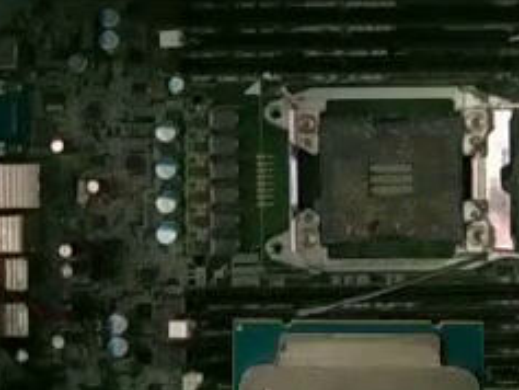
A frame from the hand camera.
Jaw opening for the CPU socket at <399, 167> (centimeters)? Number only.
8.7

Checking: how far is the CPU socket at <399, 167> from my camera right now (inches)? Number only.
14.2

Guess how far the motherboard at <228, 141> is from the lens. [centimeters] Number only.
35.6

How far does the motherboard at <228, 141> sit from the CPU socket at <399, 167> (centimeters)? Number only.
7.1

